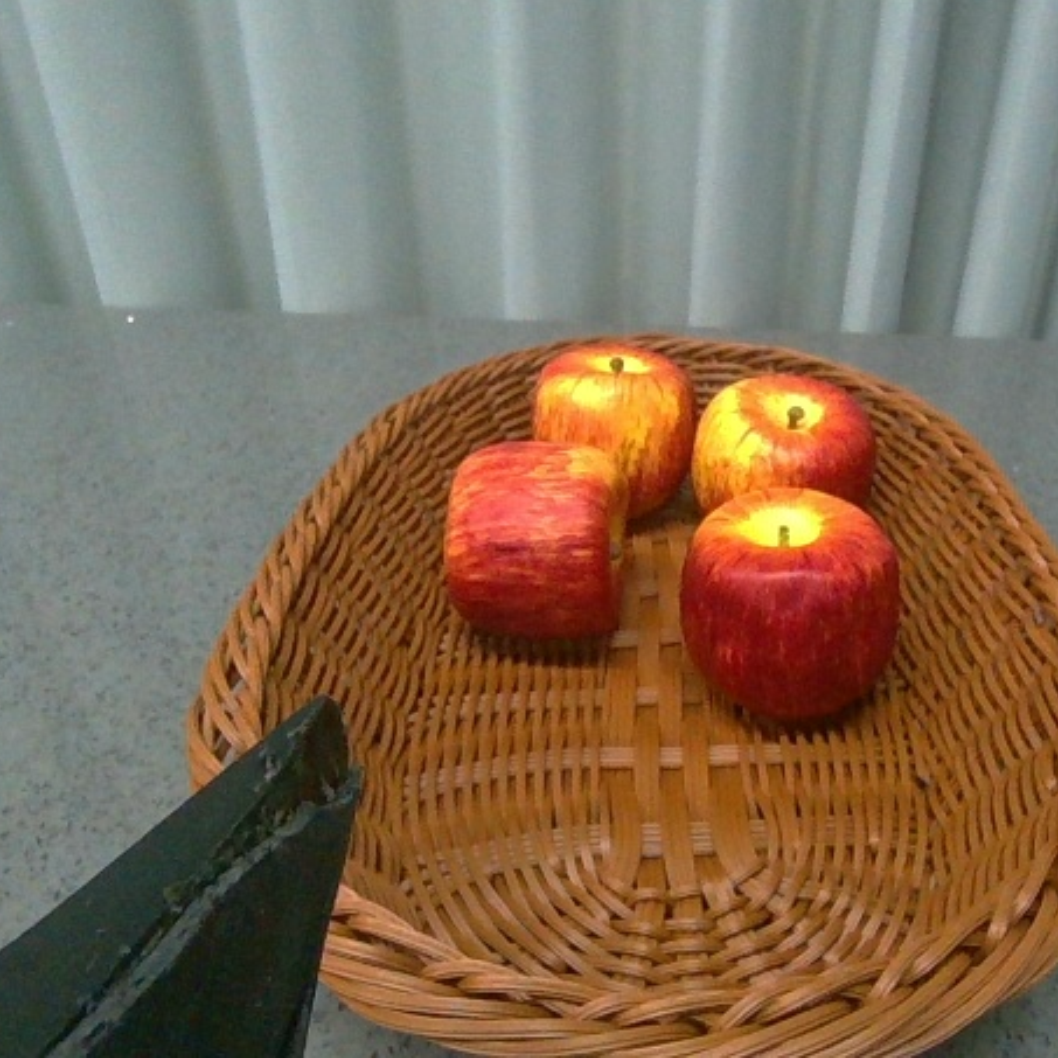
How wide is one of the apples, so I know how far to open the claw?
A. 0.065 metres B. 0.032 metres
A
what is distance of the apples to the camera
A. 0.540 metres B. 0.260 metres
B
